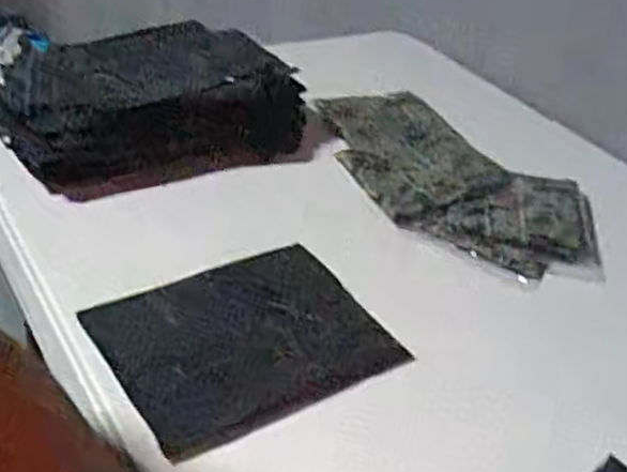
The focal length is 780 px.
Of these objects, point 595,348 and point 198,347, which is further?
point 595,348

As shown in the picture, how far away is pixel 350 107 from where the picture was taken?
837 millimetres

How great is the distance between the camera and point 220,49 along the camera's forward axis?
0.770m

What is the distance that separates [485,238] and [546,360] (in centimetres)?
13.1

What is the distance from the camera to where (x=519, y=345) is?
0.689 metres

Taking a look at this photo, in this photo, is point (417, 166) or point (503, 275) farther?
point (417, 166)

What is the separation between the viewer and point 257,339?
0.534m

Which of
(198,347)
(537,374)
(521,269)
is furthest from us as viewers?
(537,374)

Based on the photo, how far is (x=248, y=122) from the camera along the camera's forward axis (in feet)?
2.442

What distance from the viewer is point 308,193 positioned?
71.2 cm

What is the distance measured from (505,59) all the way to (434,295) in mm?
321

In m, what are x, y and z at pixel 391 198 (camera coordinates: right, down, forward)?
(0.070, -0.034, 0.699)

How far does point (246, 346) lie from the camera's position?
0.529 meters

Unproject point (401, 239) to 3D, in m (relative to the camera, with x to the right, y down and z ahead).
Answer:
(0.077, 0.003, 0.680)

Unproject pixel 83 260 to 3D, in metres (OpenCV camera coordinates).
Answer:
(-0.191, 0.020, 0.649)

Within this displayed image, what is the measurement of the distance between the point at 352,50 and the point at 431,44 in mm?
140

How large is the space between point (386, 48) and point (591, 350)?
528 millimetres

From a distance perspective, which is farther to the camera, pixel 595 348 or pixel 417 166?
pixel 417 166

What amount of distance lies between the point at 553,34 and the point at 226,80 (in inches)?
12.62

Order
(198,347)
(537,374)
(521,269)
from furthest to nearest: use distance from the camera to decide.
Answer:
(537,374), (521,269), (198,347)

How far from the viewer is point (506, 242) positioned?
64.8 centimetres

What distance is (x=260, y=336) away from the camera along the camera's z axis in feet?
1.760

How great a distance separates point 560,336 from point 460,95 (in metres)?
0.401
